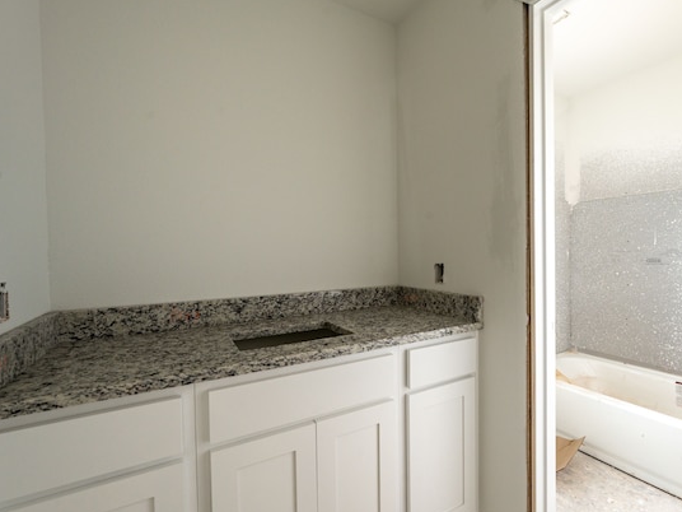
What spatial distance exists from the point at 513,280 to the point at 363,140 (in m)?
1.00

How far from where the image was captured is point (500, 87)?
1.18m

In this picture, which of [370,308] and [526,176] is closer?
[526,176]

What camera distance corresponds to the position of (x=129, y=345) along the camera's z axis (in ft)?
3.51

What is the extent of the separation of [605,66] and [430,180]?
5.79 feet

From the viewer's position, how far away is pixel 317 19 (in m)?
1.56

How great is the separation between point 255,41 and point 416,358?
1.46 meters

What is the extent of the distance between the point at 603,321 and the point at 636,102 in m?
1.60

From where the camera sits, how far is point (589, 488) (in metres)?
1.52

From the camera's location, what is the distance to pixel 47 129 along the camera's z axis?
1119mm

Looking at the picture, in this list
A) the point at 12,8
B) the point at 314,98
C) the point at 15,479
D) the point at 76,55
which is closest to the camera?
the point at 15,479

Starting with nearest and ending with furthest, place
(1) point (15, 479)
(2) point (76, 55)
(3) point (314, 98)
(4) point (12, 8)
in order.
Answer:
(1) point (15, 479)
(4) point (12, 8)
(2) point (76, 55)
(3) point (314, 98)

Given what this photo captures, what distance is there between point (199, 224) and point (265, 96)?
2.06 feet

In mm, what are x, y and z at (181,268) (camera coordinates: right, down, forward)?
(-610, 48, 1296)

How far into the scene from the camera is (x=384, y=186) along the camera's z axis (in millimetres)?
1727

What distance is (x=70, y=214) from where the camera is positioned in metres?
1.15

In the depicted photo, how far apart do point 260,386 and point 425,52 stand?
161 cm

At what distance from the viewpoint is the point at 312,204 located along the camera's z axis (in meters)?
1.55

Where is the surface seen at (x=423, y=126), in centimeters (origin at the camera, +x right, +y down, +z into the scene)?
(41, -63, 156)

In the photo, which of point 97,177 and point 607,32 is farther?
point 607,32

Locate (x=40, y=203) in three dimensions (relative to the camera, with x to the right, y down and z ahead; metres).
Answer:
(-0.93, -0.16, 1.07)

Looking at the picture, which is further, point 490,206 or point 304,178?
point 304,178

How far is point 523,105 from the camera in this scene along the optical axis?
1119mm
